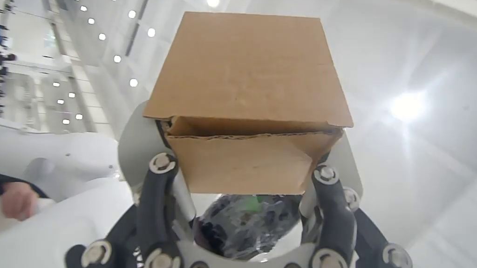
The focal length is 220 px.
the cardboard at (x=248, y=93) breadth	0.080 metres
